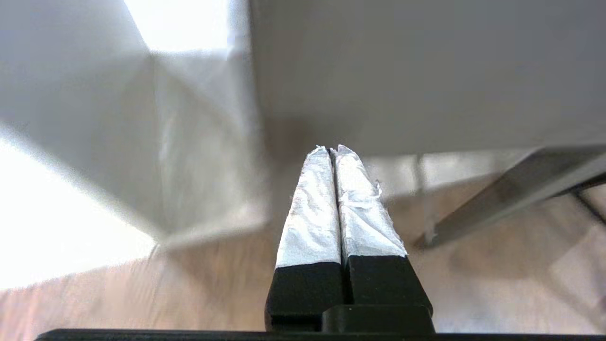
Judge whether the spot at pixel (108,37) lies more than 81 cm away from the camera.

no

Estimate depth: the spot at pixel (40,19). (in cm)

The range from the camera to the spot at pixel (40,19) is 38.3 cm.

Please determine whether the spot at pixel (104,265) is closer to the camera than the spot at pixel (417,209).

yes

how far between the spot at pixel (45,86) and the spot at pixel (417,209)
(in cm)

The estimated distance from the spot at pixel (417,209) to the spot at pixel (45,86) is 80.4 cm.

